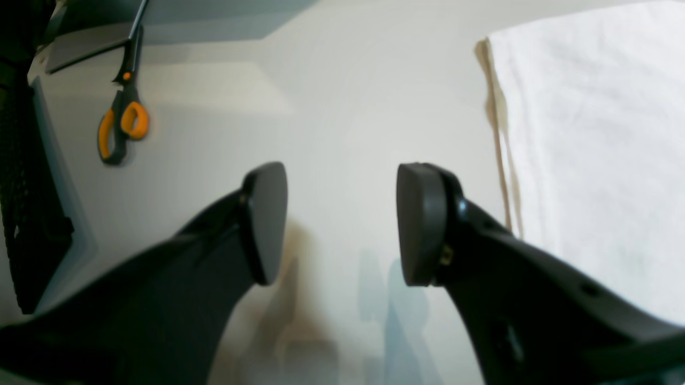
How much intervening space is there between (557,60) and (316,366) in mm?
269

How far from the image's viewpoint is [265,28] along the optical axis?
32.7 cm

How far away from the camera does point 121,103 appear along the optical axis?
1.288ft

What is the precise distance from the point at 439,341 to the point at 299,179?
0.163 meters

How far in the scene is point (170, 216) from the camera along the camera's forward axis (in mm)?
310

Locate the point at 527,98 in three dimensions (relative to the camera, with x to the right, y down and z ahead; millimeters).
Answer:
(120, -65, 193)

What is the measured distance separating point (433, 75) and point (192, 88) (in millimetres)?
291

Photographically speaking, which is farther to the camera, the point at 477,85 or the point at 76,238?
the point at 76,238

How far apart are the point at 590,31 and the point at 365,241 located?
0.206m

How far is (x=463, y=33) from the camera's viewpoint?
8.83 inches

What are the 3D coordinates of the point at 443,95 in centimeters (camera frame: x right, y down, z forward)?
(7.2, -7.5, 21.9)

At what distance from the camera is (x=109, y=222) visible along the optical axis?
346 mm

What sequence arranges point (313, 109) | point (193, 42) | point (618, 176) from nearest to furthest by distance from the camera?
point (618, 176), point (313, 109), point (193, 42)

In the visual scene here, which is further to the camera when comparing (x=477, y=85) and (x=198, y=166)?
(x=198, y=166)

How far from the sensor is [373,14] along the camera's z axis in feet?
0.873

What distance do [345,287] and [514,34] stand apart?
220 millimetres

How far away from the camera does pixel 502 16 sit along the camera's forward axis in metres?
0.215

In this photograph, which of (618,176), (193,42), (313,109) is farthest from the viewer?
(193,42)

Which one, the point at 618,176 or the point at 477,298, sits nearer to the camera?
the point at 477,298

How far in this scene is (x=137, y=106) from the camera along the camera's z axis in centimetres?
37.2

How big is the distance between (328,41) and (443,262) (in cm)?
26.0

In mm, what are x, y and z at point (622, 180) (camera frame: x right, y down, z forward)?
(157, -9, 164)

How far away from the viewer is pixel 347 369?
0.200 m
